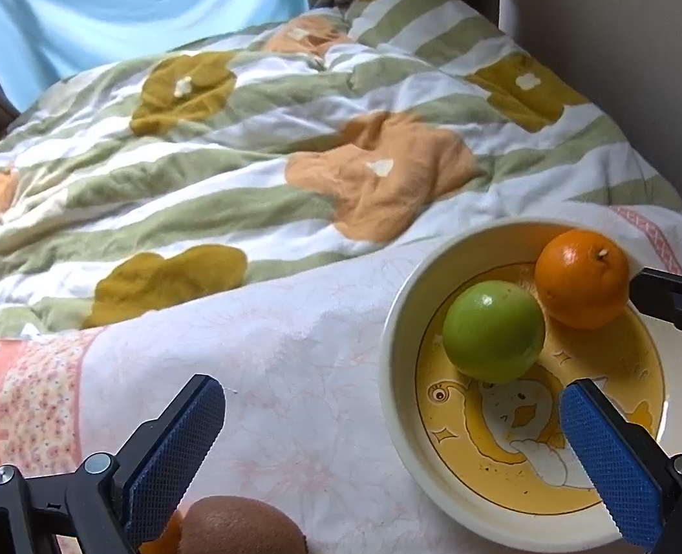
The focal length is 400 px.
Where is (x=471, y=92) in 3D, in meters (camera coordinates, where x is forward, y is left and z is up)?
(0.610, -0.219, 0.322)

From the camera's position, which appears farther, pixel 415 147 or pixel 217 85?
pixel 217 85

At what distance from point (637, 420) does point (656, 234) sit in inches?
6.23

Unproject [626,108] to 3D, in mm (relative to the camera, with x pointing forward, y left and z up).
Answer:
(692, -655, 399)

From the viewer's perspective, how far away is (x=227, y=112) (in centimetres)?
64.0

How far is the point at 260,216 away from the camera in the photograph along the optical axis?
1.734 feet

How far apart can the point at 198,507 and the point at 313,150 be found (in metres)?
0.553

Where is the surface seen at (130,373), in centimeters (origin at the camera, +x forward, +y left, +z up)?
(23.6, 14.3, -6.5)

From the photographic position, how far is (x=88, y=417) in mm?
219

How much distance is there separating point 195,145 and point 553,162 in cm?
58.6

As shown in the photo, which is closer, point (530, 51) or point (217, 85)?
point (217, 85)

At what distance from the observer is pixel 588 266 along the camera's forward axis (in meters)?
0.183

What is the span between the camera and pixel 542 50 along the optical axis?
35.52 inches

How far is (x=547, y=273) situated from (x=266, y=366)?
0.172 meters

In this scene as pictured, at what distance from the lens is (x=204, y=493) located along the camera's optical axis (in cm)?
19.1

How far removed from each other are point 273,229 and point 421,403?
371 mm

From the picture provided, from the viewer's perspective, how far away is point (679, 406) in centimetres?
15.9

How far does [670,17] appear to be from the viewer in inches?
17.75

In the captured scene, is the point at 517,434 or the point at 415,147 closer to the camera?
the point at 517,434

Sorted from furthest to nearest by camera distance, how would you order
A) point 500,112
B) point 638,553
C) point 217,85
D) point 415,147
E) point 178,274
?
1. point 217,85
2. point 500,112
3. point 415,147
4. point 178,274
5. point 638,553

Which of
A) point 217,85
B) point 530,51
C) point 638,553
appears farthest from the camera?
point 530,51

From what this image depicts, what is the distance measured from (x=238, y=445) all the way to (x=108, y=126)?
2.558ft

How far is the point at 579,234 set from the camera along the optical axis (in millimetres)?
197
